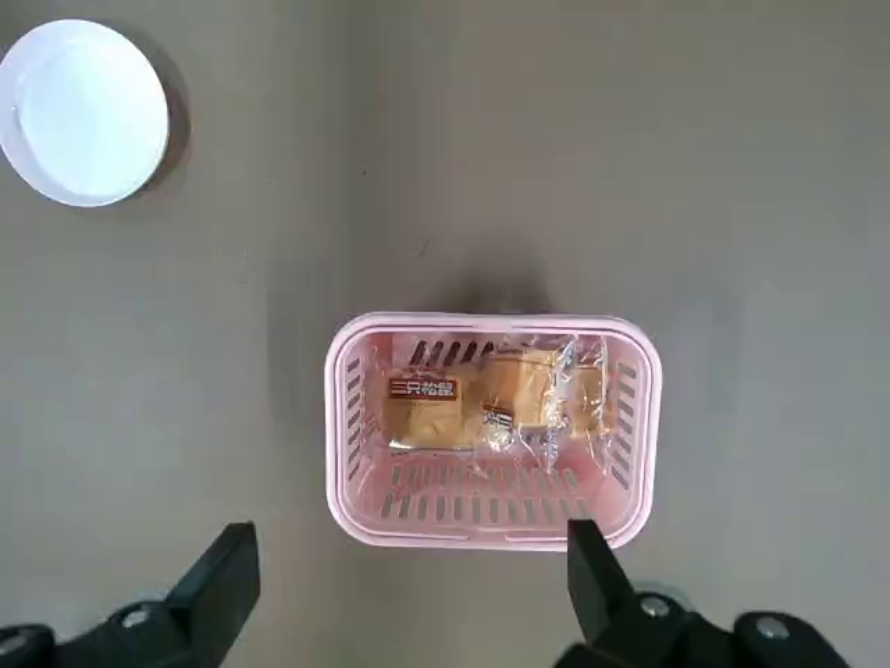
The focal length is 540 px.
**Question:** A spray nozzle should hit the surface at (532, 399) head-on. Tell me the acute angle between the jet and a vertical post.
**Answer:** Approximately 5°

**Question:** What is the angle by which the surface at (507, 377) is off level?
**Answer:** Approximately 62°

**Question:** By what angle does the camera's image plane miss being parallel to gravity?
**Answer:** Approximately 82°

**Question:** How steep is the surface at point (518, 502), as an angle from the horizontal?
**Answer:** Approximately 81°

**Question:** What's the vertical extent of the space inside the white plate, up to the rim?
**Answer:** Approximately 1 cm

